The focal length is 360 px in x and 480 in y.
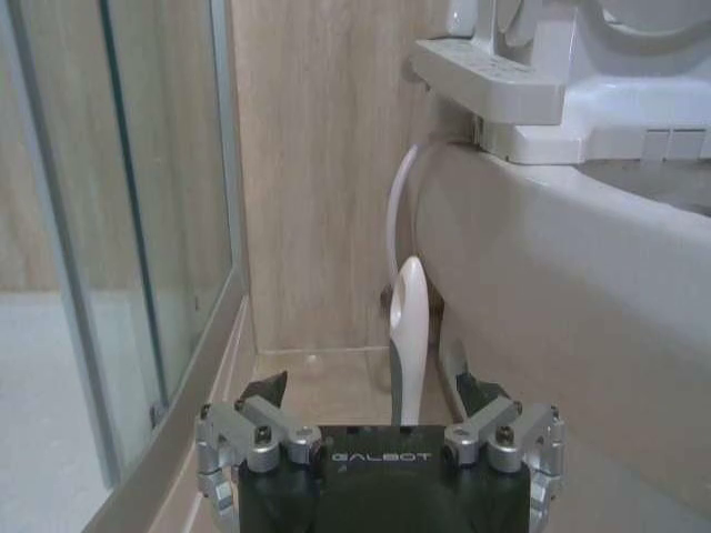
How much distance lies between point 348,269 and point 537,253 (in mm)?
490

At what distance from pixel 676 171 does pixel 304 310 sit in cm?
65.6

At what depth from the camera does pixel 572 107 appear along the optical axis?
0.419 metres

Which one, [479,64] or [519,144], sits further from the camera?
[519,144]

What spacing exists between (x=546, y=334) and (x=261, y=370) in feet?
2.019

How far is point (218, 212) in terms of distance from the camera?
0.739 metres

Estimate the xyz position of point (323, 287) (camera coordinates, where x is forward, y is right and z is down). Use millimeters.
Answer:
(813, -69, 27)

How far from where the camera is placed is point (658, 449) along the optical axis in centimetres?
29.3

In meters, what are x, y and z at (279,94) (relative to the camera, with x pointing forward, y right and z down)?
(0.714, -0.149, -0.262)

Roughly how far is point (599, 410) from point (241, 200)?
2.176 ft

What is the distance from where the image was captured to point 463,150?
48.8 centimetres

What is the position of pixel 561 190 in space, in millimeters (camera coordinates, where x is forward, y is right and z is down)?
(331, 193, -56)

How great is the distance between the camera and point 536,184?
35.6 centimetres

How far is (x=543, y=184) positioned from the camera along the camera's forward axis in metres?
0.349

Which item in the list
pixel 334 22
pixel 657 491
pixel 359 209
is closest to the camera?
pixel 657 491

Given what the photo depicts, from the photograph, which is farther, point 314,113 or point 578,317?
point 314,113

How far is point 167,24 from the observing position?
21.14 inches

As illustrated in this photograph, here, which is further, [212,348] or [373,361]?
[373,361]

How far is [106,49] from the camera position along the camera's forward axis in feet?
1.198

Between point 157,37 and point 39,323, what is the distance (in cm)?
49.6

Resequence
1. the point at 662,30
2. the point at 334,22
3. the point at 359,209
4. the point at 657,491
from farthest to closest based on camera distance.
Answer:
1. the point at 359,209
2. the point at 334,22
3. the point at 662,30
4. the point at 657,491

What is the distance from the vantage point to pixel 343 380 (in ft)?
2.609

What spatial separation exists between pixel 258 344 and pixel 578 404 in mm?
647
